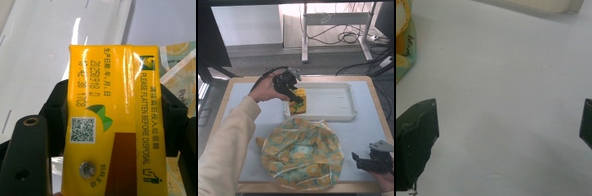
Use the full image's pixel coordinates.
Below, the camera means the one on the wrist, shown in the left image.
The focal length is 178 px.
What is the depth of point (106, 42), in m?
0.29
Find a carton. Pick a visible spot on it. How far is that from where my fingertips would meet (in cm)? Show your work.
Where the fingertips would meet: pixel (104, 90), depth ≈ 10.8 cm
Carton: pixel (113, 118), depth ≈ 8.4 cm
Forward = object depth - fingertip depth = 8.4 - 10.8 = -2.4 cm
Right of the fingertips ≈ 0.3 cm
Down from the fingertips ≈ 1.4 cm
Distance = sqrt(forward^2 + right^2 + down^2) = sqrt((-2.4)^2 + 0.3^2 + 1.4^2) = 2.8 cm
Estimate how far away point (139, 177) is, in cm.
7.7
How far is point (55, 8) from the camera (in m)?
0.30
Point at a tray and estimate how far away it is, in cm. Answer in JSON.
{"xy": [24, 49], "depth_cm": 28.5}
